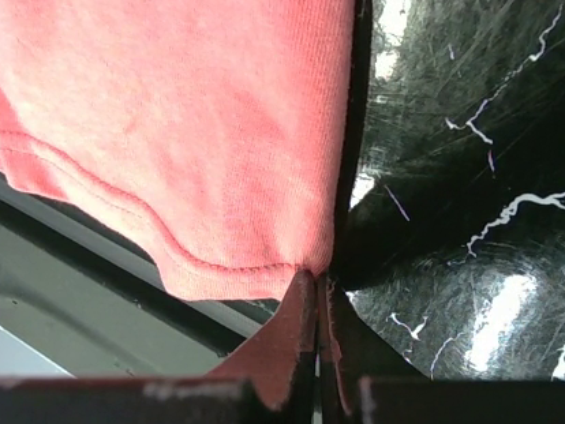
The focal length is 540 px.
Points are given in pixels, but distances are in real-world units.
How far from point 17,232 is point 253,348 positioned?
0.203 meters

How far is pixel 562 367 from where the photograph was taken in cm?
12.1

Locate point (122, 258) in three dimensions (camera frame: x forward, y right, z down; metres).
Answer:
(0.223, -0.065, 0.019)

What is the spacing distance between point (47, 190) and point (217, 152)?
92 millimetres

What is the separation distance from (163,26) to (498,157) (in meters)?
0.080

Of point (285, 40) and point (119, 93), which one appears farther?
point (119, 93)

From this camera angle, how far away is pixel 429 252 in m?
0.124

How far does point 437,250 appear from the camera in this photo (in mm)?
122

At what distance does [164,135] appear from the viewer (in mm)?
146

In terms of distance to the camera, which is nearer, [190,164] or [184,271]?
[190,164]

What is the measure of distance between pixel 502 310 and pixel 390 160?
0.045 m

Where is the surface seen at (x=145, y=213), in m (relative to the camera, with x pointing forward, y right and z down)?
(0.169, -0.042, 0.000)

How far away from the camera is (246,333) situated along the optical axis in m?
0.206

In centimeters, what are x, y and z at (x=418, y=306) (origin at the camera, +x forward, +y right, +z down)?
(13.6, 3.5, 2.4)

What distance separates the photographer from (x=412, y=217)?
0.121m

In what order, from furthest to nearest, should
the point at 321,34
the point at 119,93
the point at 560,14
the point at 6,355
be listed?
the point at 6,355, the point at 119,93, the point at 321,34, the point at 560,14

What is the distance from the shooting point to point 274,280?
0.504 feet

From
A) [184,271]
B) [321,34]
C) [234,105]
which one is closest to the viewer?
[321,34]

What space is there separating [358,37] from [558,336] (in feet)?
0.261

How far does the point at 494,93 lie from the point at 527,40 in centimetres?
1.1

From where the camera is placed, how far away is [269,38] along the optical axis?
110 millimetres

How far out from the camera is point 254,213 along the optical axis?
14.2 cm

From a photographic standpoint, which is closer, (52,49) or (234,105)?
(234,105)
